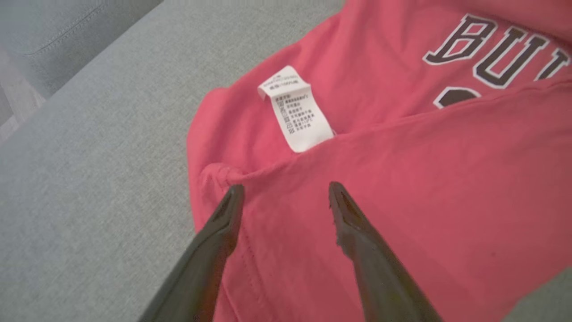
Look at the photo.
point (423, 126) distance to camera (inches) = 4.9
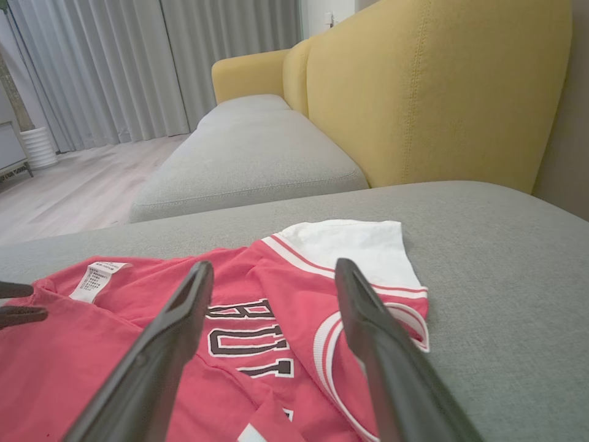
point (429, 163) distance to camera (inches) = 24.4
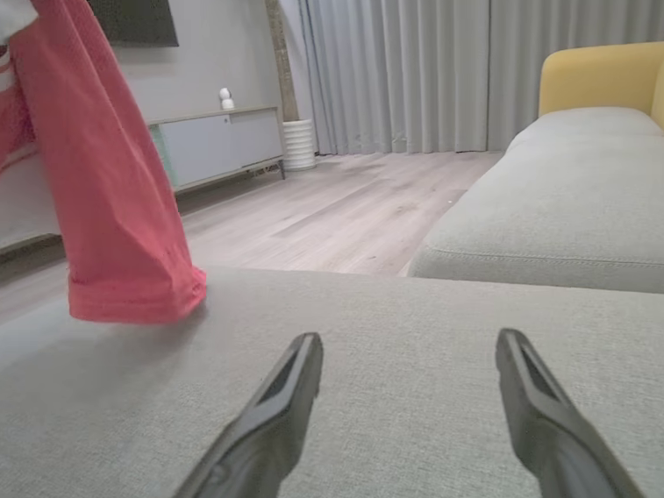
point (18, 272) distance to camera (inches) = 82.6
